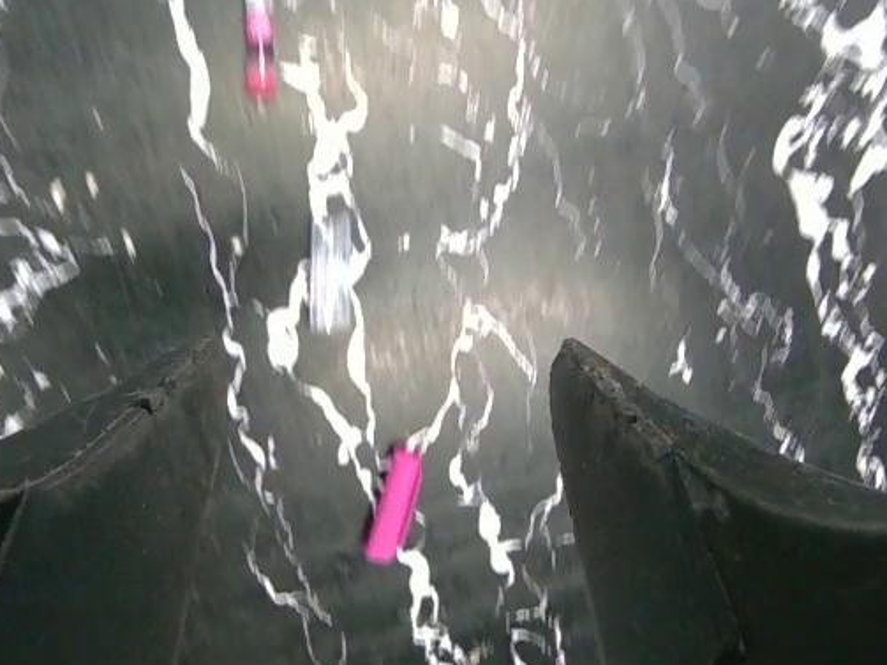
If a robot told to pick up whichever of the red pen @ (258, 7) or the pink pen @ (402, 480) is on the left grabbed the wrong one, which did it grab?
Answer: the pink pen
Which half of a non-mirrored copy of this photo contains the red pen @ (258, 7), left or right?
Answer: left
